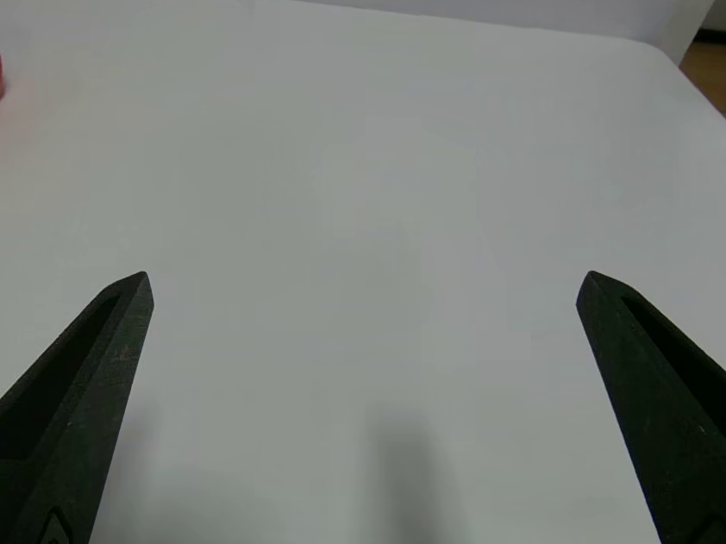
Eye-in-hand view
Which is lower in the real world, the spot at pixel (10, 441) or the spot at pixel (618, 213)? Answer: The spot at pixel (618, 213)
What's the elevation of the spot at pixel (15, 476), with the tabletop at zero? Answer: About 11.5 centimetres
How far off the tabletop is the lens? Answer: About 18.3 centimetres
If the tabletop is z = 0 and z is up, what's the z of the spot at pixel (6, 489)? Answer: About 11.6 centimetres
